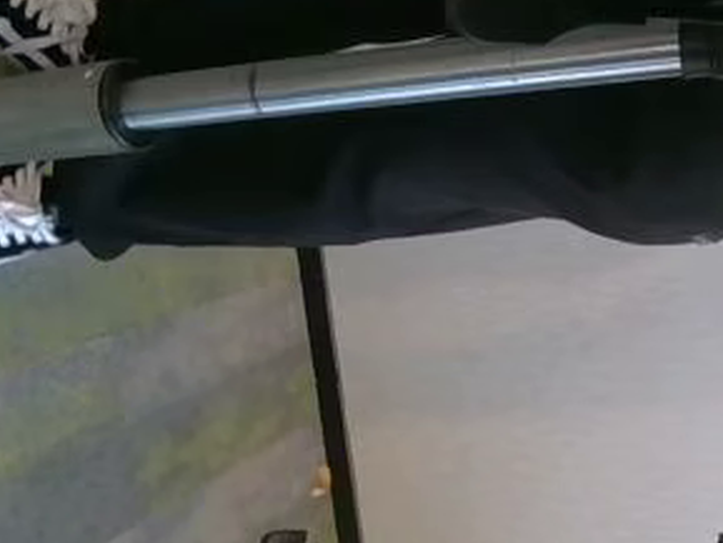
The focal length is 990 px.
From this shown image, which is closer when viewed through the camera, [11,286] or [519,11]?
[519,11]

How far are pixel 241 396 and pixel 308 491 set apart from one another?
0.223 metres

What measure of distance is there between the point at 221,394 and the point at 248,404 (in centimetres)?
6.4

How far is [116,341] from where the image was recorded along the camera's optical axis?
3.805 ft

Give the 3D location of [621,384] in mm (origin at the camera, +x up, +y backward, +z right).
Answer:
(-151, -1295, 349)

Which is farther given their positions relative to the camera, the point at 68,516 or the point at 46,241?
the point at 68,516

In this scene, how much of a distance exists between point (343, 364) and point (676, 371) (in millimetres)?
498

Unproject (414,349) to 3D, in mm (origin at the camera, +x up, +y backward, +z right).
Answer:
(-113, -1436, 78)

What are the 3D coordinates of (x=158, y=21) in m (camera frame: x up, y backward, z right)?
(0.226, -0.917, -0.182)

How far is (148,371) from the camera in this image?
1.207 metres

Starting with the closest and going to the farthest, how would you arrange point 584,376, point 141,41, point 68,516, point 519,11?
point 519,11, point 141,41, point 68,516, point 584,376

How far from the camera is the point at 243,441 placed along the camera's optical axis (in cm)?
136.1

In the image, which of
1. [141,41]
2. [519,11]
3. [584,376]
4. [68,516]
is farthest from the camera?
[584,376]

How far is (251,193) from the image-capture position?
0.817m

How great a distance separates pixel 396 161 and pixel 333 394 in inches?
32.92

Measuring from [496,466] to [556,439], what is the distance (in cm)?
10.5

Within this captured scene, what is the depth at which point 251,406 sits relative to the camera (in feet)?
4.510

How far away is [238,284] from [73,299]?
0.968 feet

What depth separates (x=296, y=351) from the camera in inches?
58.17

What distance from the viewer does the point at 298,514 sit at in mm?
1468

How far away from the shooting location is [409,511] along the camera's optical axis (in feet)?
4.913

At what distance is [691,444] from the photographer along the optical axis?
1.267 meters
